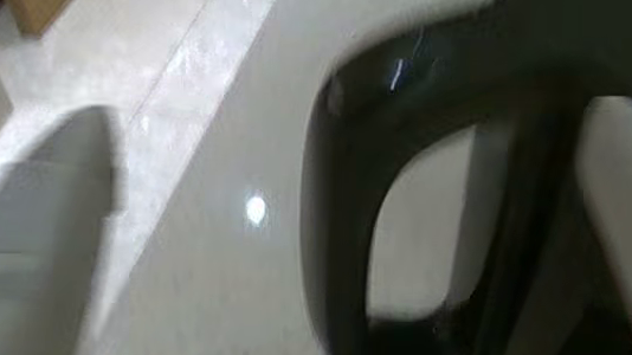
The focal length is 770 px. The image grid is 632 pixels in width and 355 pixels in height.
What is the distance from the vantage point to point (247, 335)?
394 millimetres

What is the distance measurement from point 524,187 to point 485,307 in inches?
2.25

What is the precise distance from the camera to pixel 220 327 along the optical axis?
399 millimetres

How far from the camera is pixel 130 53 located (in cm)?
196.4

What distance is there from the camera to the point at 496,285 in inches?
8.89

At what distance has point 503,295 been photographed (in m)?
0.23

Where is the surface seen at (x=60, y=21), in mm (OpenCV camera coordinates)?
(-707, -432, 2091)

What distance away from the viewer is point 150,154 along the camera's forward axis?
5.605 feet

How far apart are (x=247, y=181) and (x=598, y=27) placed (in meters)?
0.31

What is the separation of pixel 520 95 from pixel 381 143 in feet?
0.11

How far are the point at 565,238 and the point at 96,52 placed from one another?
193.0 cm

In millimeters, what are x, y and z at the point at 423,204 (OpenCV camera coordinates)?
(61, 15, 445)

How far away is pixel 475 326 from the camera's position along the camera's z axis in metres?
0.25

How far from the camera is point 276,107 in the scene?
510 millimetres

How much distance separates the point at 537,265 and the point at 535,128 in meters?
0.04

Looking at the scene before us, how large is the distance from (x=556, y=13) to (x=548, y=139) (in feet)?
0.10

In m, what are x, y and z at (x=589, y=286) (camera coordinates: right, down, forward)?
(0.071, 0.028, 0.203)

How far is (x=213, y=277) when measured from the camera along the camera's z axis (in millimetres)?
420
